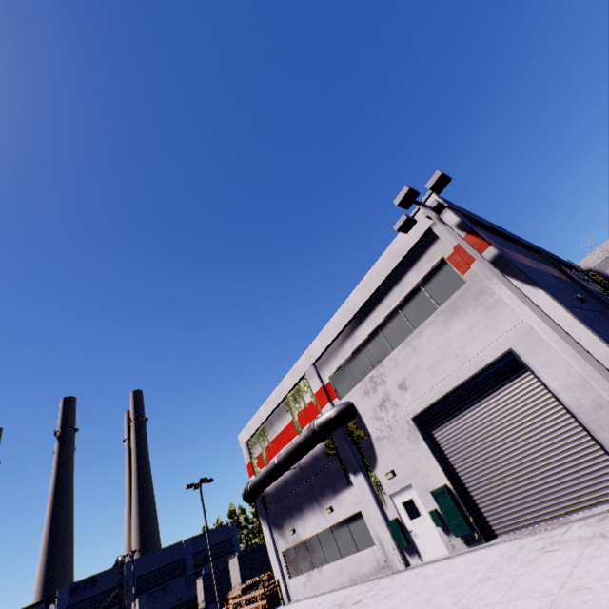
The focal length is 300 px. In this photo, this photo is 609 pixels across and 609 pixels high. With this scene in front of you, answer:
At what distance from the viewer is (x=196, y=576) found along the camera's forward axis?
4175cm

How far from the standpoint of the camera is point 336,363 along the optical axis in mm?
16953

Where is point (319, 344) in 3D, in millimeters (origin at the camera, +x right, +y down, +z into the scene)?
(864, 2368, 17828)

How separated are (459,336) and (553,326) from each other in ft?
12.7

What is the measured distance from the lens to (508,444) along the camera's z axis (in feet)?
34.1

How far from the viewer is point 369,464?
14.6 meters

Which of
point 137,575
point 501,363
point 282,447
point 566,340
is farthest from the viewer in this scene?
point 137,575

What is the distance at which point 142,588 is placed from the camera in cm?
4416

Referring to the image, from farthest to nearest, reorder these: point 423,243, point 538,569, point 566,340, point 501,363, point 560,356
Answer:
point 423,243 > point 501,363 > point 560,356 > point 566,340 > point 538,569

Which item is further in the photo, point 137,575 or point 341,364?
point 137,575

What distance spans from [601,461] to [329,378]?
1124 centimetres

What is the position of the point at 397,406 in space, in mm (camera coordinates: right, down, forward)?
(4156, 4582, 13641)

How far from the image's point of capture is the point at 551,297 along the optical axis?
30.5 ft

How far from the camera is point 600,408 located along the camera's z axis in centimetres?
841

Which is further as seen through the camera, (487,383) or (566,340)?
(487,383)

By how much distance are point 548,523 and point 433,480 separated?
3673mm

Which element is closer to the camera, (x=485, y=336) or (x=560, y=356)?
(x=560, y=356)

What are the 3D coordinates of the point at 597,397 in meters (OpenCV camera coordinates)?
(8.16, 2.59, 8.49)

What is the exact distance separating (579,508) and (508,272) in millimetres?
7232

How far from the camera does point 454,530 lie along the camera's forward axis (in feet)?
36.6

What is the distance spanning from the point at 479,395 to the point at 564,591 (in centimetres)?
653

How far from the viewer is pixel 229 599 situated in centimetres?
2308

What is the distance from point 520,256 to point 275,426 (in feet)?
58.7
